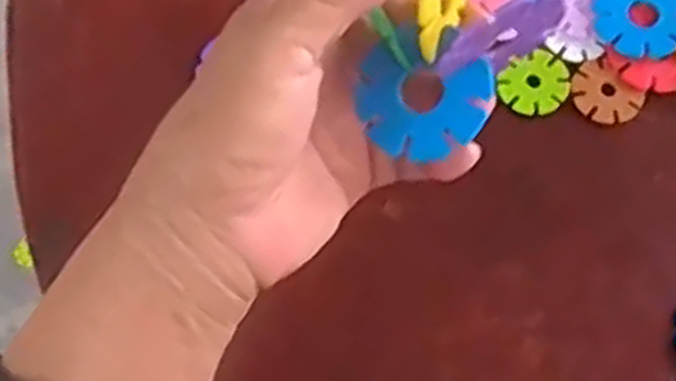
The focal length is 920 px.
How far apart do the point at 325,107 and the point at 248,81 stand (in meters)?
0.058

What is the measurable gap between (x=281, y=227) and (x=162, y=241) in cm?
3.6

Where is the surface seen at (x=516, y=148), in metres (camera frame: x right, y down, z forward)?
(0.078, -0.018, 0.401)

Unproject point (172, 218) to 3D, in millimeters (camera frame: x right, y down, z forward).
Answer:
(-47, 8, 264)

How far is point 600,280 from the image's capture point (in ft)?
1.246

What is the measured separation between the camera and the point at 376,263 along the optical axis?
382 mm

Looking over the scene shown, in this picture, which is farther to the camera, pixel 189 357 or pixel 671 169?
pixel 671 169

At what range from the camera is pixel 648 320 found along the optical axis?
0.372 m

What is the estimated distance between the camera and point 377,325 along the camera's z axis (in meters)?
0.372

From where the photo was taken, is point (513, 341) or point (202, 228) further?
point (513, 341)

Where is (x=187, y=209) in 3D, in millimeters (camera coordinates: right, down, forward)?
(-43, 6, 264)

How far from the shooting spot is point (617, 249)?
38.3 centimetres

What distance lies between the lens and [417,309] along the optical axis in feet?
1.233

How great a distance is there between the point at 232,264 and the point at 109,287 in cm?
3.6

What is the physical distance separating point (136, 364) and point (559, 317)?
18.5cm

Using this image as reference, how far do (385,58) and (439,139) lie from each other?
31mm

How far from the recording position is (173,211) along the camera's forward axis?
26.4 cm

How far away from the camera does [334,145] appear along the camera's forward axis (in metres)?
0.315

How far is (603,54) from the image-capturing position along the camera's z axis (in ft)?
1.348

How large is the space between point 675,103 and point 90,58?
26.2 centimetres

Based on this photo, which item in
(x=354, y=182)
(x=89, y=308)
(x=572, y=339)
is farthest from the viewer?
(x=572, y=339)

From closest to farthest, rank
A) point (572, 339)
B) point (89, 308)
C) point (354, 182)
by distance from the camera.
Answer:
point (89, 308)
point (354, 182)
point (572, 339)

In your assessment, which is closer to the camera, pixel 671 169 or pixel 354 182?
pixel 354 182
